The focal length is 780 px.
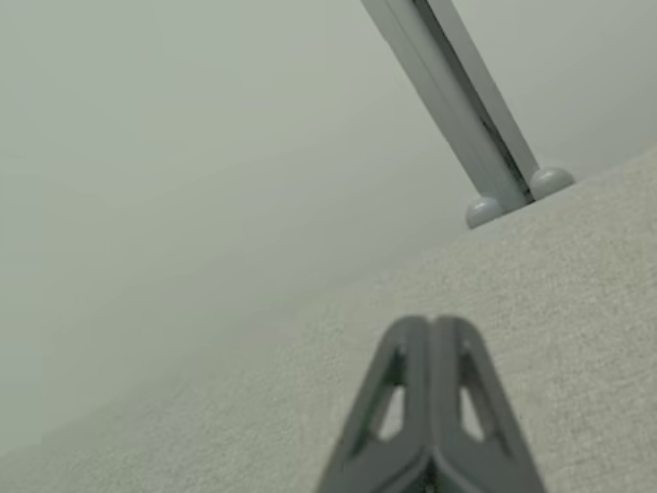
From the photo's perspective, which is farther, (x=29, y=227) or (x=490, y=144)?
(x=29, y=227)

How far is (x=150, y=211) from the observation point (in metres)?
0.821

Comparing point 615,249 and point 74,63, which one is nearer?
point 615,249

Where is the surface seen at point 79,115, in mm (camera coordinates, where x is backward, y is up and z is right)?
(-776, 123, -231)

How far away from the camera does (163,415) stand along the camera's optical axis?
1.561ft

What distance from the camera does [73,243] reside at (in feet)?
2.818

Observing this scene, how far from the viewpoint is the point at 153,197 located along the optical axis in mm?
811

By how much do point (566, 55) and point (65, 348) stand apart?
653 millimetres

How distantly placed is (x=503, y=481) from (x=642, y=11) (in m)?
0.643

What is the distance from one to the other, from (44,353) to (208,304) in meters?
0.227

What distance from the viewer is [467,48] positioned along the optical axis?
2.198 ft

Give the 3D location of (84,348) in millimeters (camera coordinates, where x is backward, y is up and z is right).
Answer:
(-944, -119, -281)

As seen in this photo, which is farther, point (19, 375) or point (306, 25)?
point (19, 375)

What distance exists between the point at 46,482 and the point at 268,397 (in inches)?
7.13

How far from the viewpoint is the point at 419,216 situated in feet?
2.512

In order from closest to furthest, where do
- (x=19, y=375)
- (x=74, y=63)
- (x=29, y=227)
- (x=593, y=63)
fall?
1. (x=593, y=63)
2. (x=74, y=63)
3. (x=29, y=227)
4. (x=19, y=375)

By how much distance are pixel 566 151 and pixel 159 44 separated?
1.236 ft

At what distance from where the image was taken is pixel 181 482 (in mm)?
385

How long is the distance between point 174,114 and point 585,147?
0.382 meters

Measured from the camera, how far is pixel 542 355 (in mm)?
298

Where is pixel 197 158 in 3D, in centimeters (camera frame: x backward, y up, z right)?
(-77.7, 8.5, -12.3)

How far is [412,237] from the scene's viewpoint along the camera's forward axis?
778 mm

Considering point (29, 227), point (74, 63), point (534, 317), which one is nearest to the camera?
point (534, 317)
